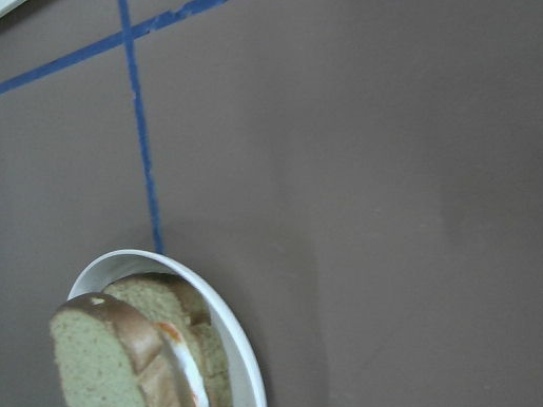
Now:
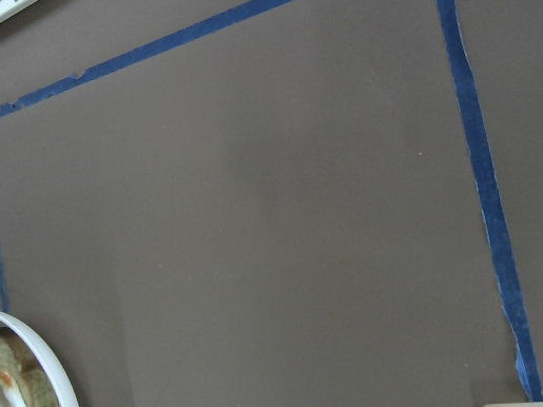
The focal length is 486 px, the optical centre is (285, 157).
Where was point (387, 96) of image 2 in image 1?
out of view
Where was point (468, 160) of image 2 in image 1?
out of view
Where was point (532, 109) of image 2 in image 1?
out of view
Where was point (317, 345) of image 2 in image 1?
out of view
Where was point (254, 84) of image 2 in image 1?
out of view
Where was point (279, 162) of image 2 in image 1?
out of view
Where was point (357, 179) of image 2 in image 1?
out of view
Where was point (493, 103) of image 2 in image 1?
out of view
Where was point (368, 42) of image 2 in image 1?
out of view
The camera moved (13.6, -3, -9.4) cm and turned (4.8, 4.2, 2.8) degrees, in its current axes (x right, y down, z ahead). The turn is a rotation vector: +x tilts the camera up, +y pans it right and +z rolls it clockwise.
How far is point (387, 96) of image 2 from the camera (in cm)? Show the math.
In image 1: out of view, so can't triangulate
Depth ≈ 26.7 cm
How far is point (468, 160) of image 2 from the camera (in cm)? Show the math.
In image 1: out of view, so can't triangulate
Depth ≈ 25.0 cm
